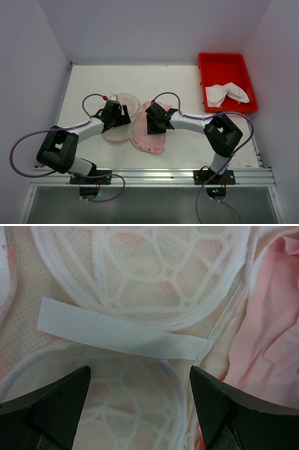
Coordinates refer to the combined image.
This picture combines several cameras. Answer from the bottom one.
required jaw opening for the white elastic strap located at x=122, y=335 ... 2.6 cm.
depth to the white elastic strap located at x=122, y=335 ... 15.3 cm.
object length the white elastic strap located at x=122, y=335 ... 14.5 cm.
